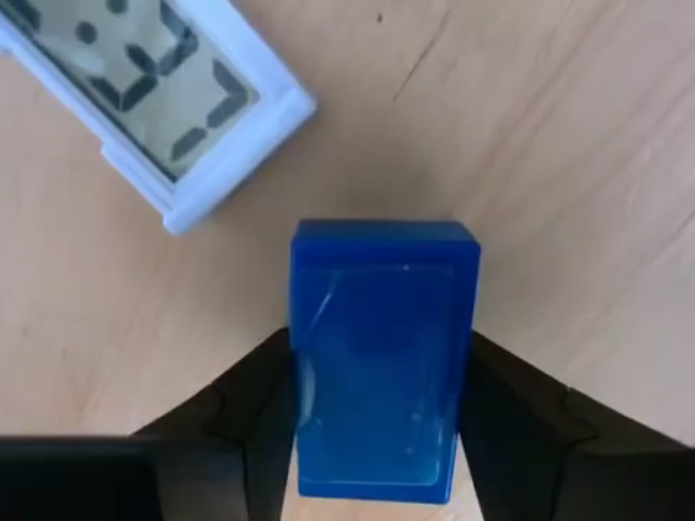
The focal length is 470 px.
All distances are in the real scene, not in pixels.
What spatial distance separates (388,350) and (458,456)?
0.040m

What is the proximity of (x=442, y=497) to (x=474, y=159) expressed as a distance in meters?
0.065

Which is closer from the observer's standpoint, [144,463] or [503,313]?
[144,463]

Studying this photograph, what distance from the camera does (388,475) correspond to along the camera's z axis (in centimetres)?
9.1

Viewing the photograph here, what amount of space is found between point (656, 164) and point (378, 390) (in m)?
0.062

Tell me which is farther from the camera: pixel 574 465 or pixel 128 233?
pixel 128 233

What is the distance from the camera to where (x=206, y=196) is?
80 millimetres

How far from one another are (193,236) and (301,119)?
30 millimetres

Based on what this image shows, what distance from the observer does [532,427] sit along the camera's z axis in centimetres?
6.6

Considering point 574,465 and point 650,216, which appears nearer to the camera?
point 574,465

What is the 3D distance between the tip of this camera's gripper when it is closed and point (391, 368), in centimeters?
2.6

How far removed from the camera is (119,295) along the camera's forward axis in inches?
3.57

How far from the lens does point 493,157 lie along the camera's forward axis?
82mm

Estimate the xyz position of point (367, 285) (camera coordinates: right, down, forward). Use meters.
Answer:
(0.003, 0.004, 0.079)

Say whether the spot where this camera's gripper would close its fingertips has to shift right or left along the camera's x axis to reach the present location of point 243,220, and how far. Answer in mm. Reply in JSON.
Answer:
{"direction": "left", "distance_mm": 24}

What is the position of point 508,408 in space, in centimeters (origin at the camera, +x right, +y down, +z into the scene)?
(2.5, 2.3, 7.3)

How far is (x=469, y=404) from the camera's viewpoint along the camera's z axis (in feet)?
0.284

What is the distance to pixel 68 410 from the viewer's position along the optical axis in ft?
0.327

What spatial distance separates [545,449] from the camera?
0.063 meters

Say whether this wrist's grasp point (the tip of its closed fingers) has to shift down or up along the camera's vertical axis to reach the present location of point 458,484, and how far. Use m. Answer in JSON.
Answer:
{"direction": "down", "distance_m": 0.032}

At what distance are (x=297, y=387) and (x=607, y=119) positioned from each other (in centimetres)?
7.1

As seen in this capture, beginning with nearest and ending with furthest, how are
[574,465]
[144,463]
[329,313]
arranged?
[144,463]
[574,465]
[329,313]

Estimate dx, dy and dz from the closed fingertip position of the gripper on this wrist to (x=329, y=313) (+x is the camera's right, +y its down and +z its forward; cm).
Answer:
(-0.8, -1.1, -2.9)

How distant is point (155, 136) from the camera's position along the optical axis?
8.1cm

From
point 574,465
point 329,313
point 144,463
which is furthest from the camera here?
point 329,313

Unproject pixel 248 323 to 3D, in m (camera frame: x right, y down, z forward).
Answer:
(-0.020, 0.013, 0.093)
